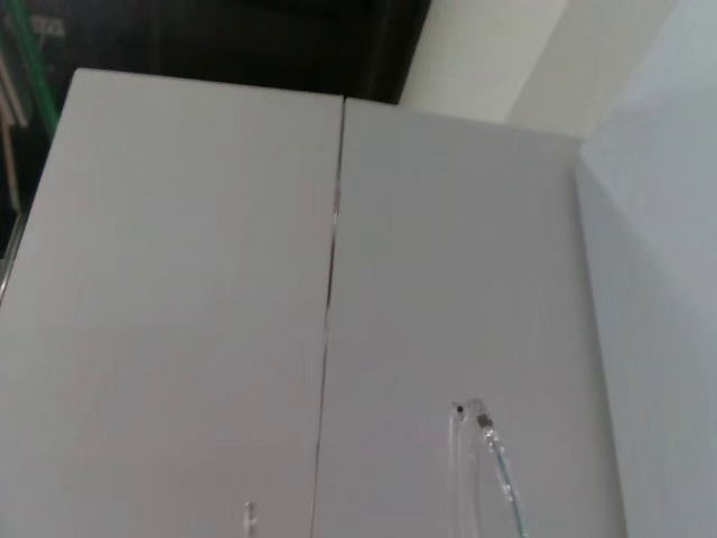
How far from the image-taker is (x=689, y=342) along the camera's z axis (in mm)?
676

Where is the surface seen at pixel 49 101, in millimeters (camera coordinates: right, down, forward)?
(-1473, -789, 3193)

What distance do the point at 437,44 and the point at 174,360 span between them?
1675 millimetres

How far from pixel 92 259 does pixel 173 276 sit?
0.093 m

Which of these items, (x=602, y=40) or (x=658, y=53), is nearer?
(x=658, y=53)

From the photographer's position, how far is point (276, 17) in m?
2.859

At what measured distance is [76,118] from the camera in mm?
865

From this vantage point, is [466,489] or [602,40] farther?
[602,40]

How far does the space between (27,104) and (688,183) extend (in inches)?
125.81

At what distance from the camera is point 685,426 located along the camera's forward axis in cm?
67.6

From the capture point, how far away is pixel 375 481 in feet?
2.437

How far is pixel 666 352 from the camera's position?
715 mm

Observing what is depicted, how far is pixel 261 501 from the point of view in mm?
715

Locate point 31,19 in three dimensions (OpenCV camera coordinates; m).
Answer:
(-1.466, -1.102, 3.002)

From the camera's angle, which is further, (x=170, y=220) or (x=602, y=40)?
(x=602, y=40)

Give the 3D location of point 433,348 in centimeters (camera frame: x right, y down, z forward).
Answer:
(8.0, 9.3, 81.4)

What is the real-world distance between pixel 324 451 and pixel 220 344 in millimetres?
167

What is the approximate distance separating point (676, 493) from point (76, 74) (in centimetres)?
85.2

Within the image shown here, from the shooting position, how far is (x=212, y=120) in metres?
0.885

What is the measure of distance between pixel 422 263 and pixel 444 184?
122 millimetres

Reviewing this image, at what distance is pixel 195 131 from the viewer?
0.876m
